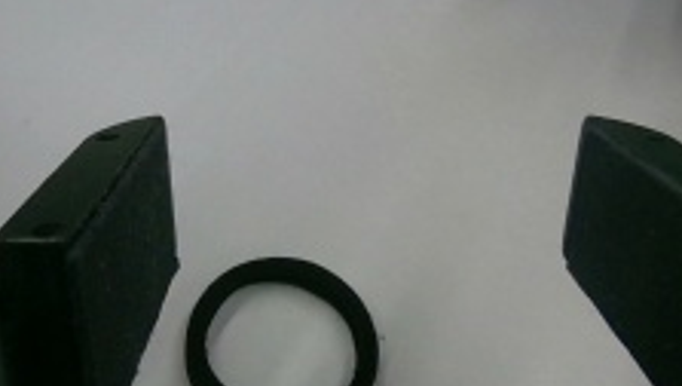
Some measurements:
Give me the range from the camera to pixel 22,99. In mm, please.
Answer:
212 millimetres
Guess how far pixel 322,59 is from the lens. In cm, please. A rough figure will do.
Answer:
24 centimetres
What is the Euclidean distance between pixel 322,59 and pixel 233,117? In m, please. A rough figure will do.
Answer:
0.04 metres
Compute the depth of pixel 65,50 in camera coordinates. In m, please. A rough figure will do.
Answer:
0.23 metres
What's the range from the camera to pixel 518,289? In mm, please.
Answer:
184 millimetres
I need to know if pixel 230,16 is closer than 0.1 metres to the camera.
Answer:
No
